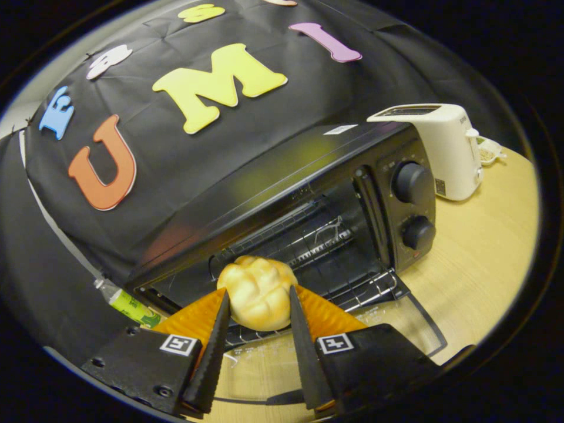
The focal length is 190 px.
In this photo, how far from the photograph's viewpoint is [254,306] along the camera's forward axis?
0.380 ft

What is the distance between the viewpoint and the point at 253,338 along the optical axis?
18.0cm

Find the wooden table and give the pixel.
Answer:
[477, 258]

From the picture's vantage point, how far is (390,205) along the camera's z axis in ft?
0.474

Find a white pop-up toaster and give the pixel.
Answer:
[442,147]

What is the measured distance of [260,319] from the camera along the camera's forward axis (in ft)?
0.365

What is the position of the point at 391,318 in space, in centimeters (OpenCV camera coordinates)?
(13.0, 13.4, 15.8)

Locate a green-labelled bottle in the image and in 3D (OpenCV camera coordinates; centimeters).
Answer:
(128, 304), at (-32.7, 23.2, 26.7)

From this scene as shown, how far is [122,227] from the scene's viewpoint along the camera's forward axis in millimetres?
466

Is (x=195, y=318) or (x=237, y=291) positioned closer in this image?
(x=195, y=318)

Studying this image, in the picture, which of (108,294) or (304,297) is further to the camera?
(108,294)

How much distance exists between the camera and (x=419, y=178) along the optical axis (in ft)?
0.381

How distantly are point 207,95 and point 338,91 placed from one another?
387 millimetres

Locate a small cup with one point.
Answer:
(490, 151)

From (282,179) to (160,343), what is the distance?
0.144m

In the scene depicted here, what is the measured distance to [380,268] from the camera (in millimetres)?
197

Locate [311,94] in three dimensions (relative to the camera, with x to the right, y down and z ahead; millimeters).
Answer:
(97, -387, 452)

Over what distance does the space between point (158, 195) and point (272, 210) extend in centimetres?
48.3

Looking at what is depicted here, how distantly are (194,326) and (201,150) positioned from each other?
49.3 centimetres

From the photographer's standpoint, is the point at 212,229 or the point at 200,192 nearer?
the point at 212,229

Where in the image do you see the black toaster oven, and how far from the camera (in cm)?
(290, 194), 12.7 cm

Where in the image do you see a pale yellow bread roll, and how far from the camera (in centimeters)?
(258,292), 12.6 centimeters

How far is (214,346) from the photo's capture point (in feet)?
0.202
